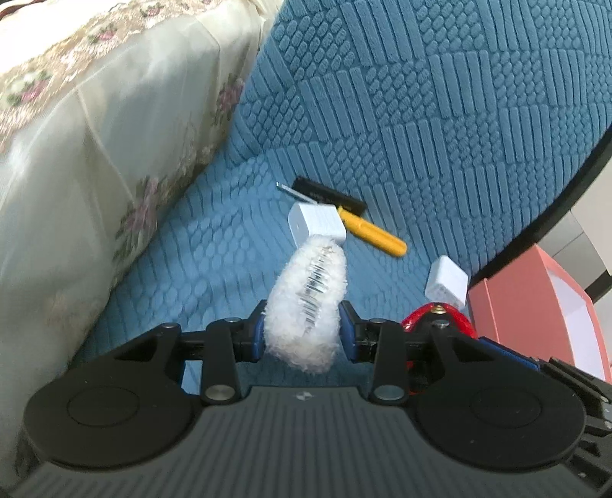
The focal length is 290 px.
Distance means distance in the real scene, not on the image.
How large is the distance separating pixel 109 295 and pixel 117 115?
4.42 inches

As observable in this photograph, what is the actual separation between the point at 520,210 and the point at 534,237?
2.00 inches

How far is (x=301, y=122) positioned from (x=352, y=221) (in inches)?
4.37

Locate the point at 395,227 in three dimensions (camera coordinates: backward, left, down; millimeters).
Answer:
(-316, -101, -19)

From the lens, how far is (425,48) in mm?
189

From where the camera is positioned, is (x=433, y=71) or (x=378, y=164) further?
(x=378, y=164)

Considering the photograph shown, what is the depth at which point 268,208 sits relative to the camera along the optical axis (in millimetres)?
261

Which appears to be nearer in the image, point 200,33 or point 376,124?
point 200,33

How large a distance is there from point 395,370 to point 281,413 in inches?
1.33

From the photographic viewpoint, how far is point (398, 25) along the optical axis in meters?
0.179

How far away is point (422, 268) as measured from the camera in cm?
31.1

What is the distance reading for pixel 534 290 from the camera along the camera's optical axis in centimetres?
23.8

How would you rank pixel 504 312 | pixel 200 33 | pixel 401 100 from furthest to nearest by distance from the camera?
1. pixel 504 312
2. pixel 401 100
3. pixel 200 33

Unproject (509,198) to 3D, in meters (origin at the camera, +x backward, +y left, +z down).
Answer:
(-0.260, -0.228, -0.051)

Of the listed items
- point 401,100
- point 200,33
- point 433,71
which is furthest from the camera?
point 401,100

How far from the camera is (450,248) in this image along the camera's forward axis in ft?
1.049

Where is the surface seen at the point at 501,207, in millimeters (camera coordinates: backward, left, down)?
(-270, -221, -42)

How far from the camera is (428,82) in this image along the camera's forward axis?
207mm

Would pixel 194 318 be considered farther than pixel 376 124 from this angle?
No

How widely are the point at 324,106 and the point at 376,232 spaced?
0.135 m

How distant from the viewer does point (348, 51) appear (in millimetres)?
202

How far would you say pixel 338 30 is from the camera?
19.0cm

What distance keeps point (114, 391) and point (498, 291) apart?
0.368 metres
